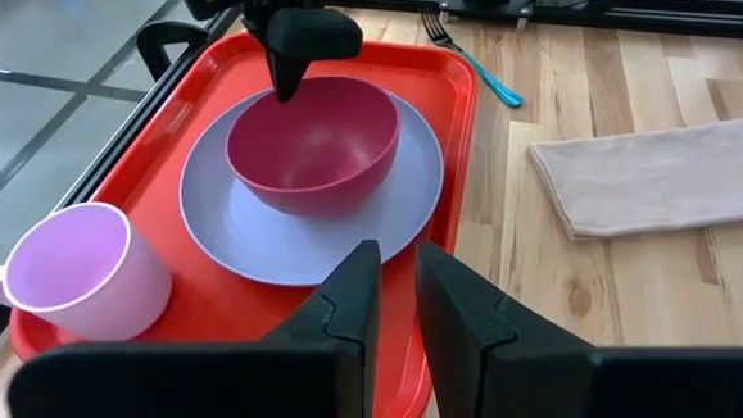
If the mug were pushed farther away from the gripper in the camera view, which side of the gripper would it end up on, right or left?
left
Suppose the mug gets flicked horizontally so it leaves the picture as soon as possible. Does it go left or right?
left
